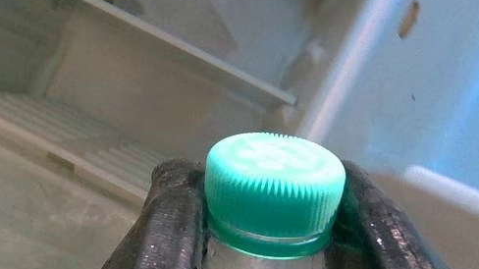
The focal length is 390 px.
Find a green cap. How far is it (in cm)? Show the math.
Position in the image: (274, 188)
Edge pixels: (204, 186), (337, 206)
Apparent span = √((337 - 204)² + (206 - 186)²) = 134 px
Real span ≈ 2.7 cm
Depth = focal length × real span / apparent span = 390 × 2.7 / 134 = 7.9 cm
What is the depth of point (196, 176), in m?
0.086
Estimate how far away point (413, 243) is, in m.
0.065
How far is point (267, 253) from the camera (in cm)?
7.7
